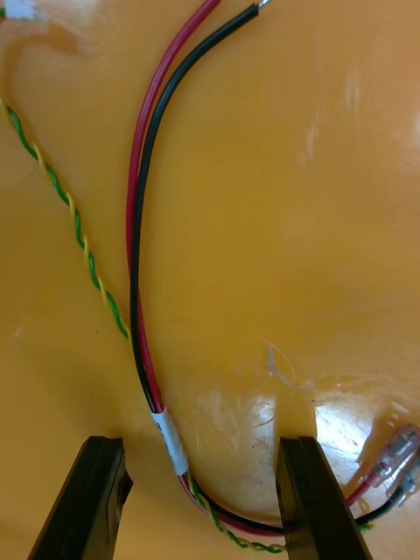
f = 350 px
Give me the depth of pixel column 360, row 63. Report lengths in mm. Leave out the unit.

66

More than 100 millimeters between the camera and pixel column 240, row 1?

no

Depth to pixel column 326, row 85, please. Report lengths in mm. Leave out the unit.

67

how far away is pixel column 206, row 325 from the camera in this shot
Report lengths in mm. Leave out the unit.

89

